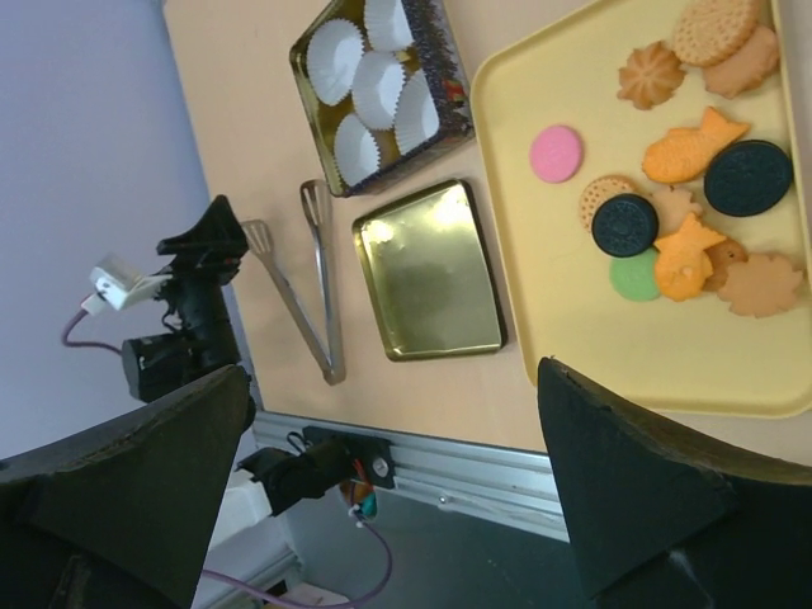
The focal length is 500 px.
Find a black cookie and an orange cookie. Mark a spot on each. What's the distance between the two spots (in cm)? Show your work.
Black cookie: pixel (749, 176), depth ~ 30.4 cm
Orange cookie: pixel (742, 72), depth ~ 29.7 cm
Gap across the image ~ 6.1 cm
Depth gap = 30.4 - 29.7 = 0.7 cm
Distance = sqrt(gap across the image**2 + depth gap**2) = sqrt(6.1**2 + 0.7**2) = 6.1 cm
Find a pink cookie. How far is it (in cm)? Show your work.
Position in the image: (556, 151)
Edge pixels: (544, 129), (568, 178)
Span in pixels = sqrt((568 - 544)**2 + (178 - 129)**2) = 55 px
Real span ~ 4.5 cm
Distance from the camera = focal length * real span / span in pixels = 500 * 4.5 / 55 = 40.9 cm
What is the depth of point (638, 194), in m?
0.358
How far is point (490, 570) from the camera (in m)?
0.571
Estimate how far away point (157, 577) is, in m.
0.095
